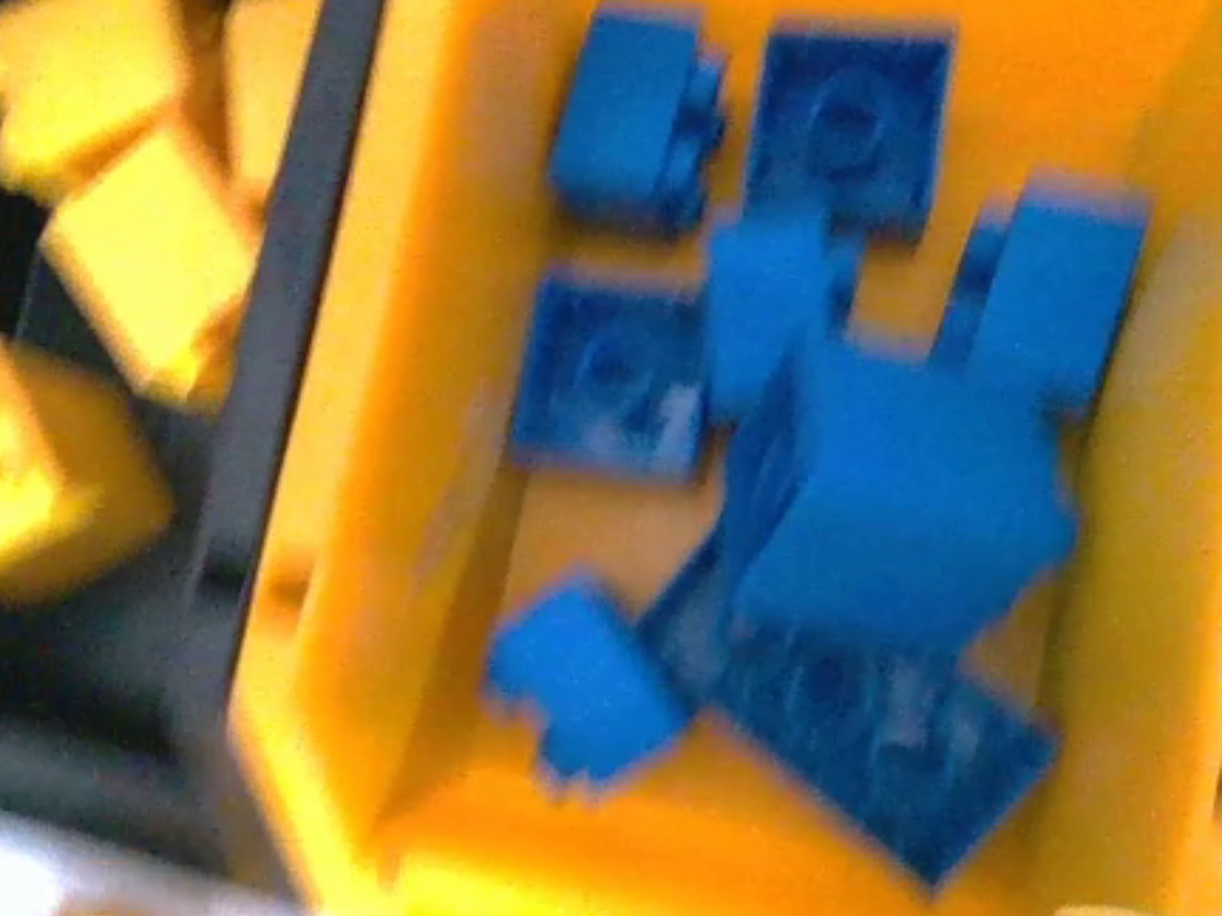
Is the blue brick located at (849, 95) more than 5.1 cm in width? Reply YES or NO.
NO.
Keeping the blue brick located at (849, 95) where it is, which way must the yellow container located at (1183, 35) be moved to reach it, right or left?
Left.
